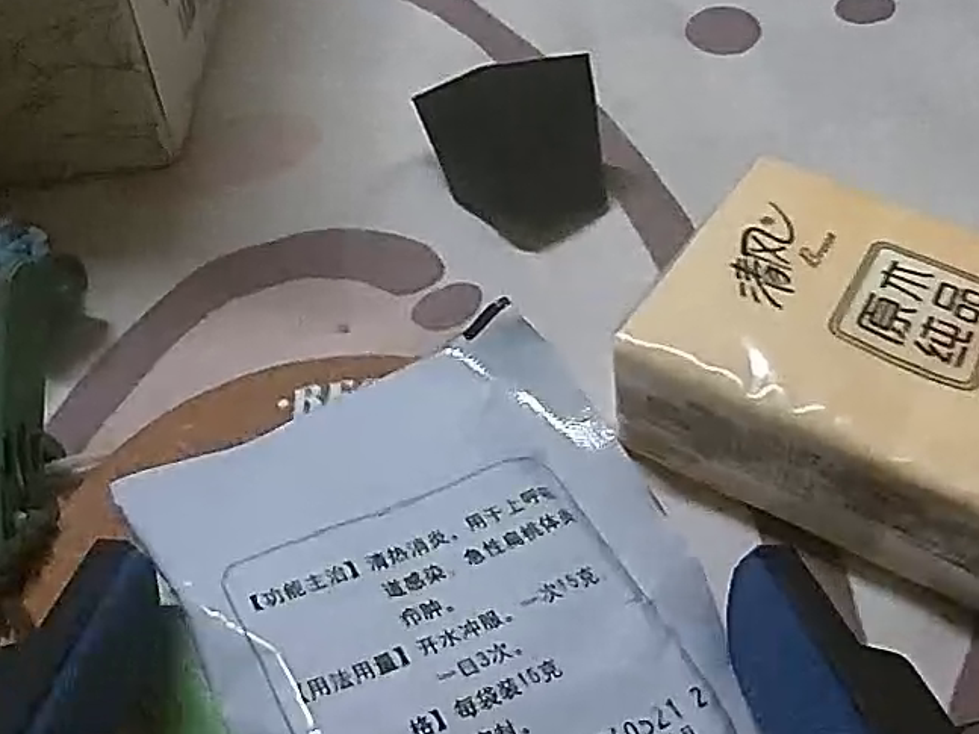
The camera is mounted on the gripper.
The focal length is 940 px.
[request] Splitting the image with a vertical line between the tissue pack and the black card located at (516, 153), is the tissue pack in the left or right part?
[reply] Right.
[request] Of the black card located at (516, 153) or the tissue pack, which would a right-moving sweep hit last?
[reply] The tissue pack.
[request] Scanning this photo from bottom to top, which do you reach first, the tissue pack or the pale blue medicine sachet located at (486, 713)?
[reply] The pale blue medicine sachet.
